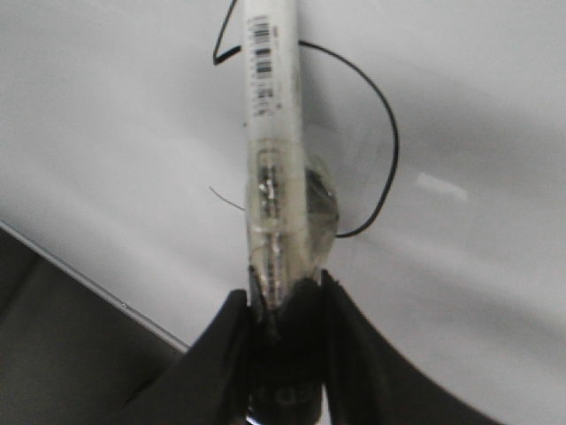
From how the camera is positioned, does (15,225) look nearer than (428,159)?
No

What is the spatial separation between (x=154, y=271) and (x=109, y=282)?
9.6cm

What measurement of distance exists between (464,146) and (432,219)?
0.101 feet

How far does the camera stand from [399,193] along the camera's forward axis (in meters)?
0.15

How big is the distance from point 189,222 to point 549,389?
0.594 feet

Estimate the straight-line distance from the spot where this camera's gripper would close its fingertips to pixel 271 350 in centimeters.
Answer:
3.4

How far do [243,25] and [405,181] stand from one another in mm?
80

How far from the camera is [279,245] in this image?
0.10m

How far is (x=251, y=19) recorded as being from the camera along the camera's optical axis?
3.67 inches

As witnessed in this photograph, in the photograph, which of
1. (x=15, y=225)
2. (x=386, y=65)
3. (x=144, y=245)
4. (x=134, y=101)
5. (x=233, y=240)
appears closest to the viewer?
(x=386, y=65)

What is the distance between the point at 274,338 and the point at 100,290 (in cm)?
36.5

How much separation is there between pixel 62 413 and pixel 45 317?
0.816 feet

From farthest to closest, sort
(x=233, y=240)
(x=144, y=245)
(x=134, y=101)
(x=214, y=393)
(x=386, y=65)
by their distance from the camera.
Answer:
(x=144, y=245) → (x=233, y=240) → (x=134, y=101) → (x=386, y=65) → (x=214, y=393)

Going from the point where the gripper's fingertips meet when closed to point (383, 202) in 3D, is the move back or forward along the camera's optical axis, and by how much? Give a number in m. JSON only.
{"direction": "forward", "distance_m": 0.042}

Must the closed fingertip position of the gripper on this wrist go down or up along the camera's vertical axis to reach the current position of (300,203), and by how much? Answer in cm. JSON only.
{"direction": "up", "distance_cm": 3.2}

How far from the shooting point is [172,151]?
8.30 inches

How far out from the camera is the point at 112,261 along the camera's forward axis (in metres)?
0.34

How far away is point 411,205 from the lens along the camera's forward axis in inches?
6.00

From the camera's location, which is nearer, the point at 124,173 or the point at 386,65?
the point at 386,65

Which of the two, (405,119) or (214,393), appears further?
(405,119)

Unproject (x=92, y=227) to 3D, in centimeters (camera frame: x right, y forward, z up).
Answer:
(-13.8, 32.2, -1.8)

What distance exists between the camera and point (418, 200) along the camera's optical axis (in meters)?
0.15

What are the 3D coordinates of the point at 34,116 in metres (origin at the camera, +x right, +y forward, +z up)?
(-0.148, 0.264, 0.051)

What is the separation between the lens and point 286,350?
0.314ft

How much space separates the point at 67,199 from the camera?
315 mm

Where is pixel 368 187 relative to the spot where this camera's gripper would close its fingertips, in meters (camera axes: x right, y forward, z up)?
(0.029, 0.041, 0.037)

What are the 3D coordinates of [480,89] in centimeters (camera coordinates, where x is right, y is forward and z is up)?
(5.4, 11.8, 3.0)
